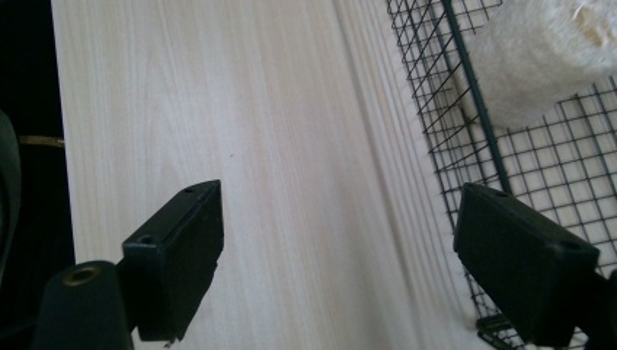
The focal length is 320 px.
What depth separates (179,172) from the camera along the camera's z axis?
0.693ft

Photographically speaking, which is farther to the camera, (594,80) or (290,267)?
(290,267)

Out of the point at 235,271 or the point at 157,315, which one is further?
the point at 235,271

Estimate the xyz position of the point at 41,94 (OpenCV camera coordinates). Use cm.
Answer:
(-27.8, -8.4, 32.7)

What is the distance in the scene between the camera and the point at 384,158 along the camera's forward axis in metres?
0.209

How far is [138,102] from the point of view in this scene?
0.725ft

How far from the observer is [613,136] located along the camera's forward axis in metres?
0.203

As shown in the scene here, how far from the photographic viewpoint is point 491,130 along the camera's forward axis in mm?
127

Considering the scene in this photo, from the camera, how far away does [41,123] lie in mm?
329

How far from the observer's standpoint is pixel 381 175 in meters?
0.207

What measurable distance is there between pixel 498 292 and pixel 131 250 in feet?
0.275

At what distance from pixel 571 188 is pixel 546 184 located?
0.015 meters

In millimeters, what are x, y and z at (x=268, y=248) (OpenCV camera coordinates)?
(-25, 47, 201)

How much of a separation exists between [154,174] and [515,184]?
23.6cm

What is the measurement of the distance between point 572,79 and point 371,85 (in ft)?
0.356

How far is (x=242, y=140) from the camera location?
21.4cm

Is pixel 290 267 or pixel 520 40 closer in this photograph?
pixel 520 40

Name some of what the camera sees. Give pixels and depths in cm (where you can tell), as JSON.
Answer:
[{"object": "basket wall", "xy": [462, 91]}, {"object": "roll", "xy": [539, 59], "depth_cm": 14.3}]
